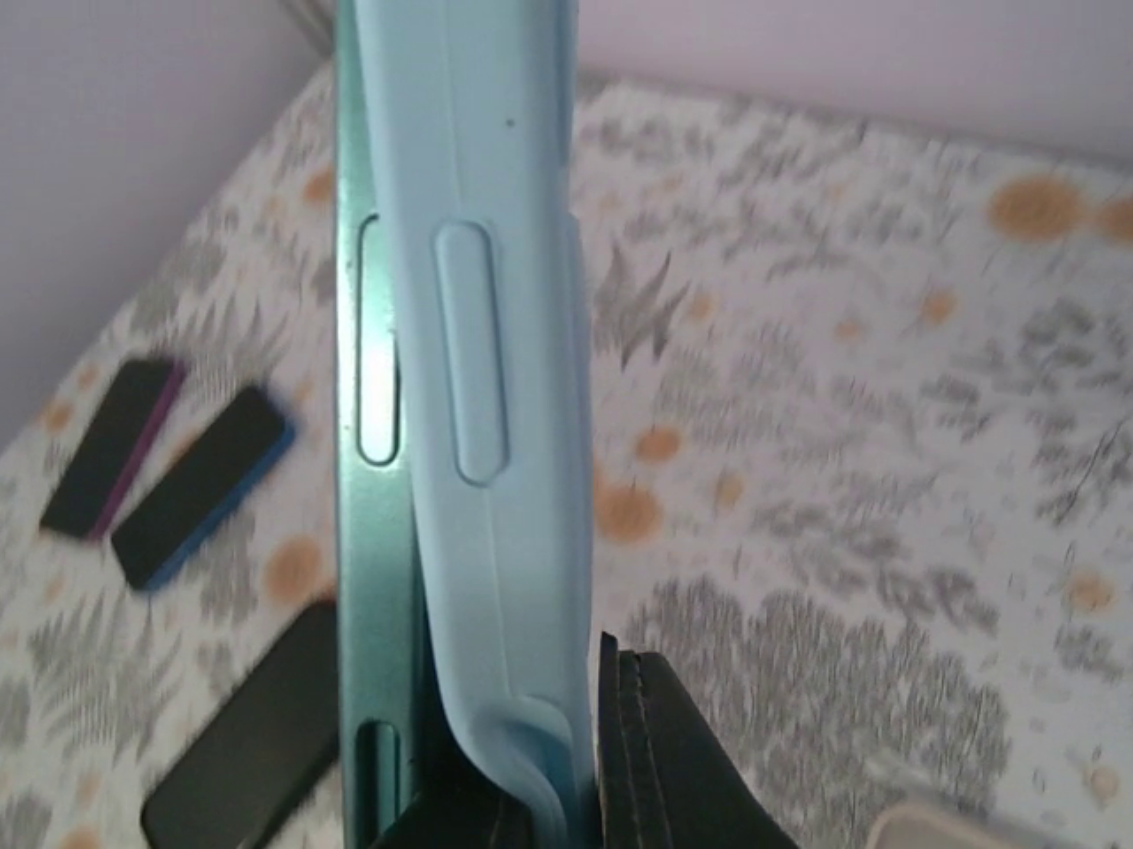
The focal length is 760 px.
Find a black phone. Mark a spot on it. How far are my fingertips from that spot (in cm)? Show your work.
Where the fingertips would meet: at (583, 701), depth ≈ 9.5 cm
Black phone: at (140, 397), depth ≈ 56.7 cm
Forward = object depth - fingertip depth = 56.7 - 9.5 = 47.2 cm
Right of the fingertips ≈ -32.3 cm
Down from the fingertips ≈ -6.0 cm
Straight-line distance = sqrt(forward^2 + right^2 + down^2) = sqrt(47.2^2 + (-32.3)^2 + (-6.0)^2) = 57.5 cm
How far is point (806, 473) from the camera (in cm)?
34.7
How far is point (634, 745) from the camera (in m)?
0.07
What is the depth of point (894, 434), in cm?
33.8
